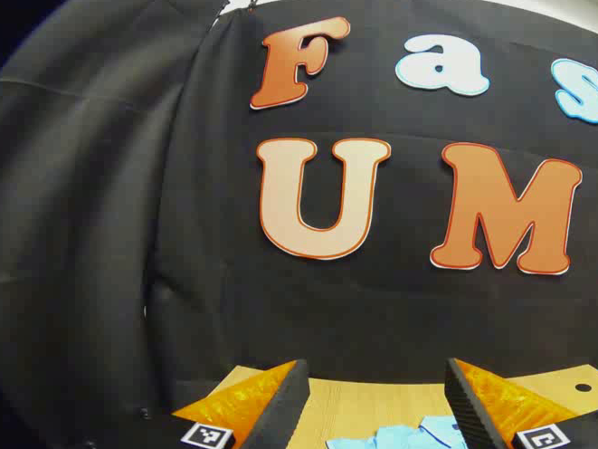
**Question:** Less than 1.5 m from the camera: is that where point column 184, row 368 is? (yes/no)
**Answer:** yes

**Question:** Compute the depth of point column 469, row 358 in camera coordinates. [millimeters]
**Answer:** roughly 557 mm

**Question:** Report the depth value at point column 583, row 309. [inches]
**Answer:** roughly 17.3 in

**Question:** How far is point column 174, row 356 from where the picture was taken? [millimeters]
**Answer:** roughly 663 mm

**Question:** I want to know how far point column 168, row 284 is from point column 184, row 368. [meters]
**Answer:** roughly 0.266 m

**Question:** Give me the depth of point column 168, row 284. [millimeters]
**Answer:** roughly 690 mm

